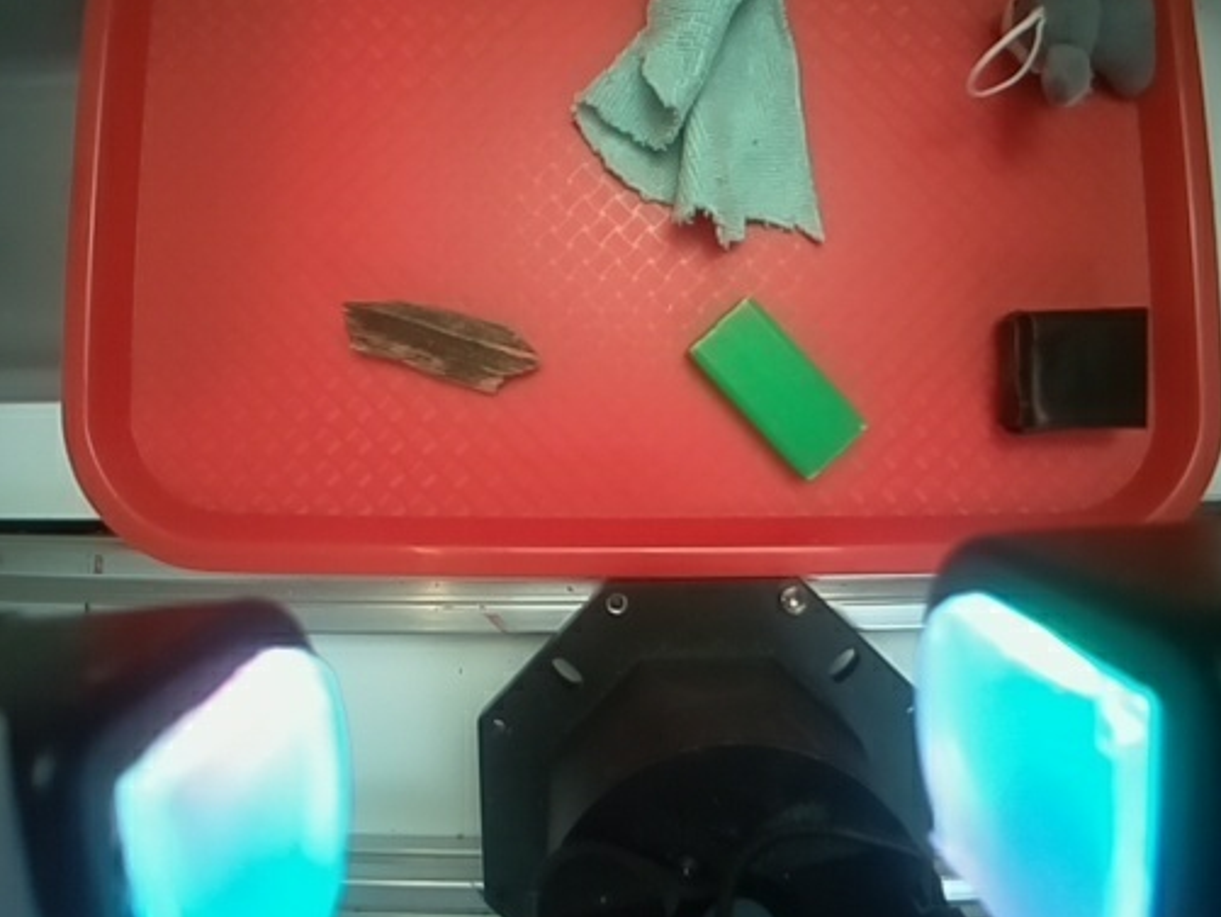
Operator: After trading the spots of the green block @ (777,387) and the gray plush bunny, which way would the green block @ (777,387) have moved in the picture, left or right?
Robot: right
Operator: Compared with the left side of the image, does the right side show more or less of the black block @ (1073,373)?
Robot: more
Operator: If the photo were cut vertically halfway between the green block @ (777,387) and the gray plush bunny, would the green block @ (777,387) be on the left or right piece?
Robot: left
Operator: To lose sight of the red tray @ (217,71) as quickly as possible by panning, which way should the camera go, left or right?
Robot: right
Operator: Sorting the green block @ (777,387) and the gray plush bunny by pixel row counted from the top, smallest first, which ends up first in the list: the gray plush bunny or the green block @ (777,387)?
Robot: the gray plush bunny
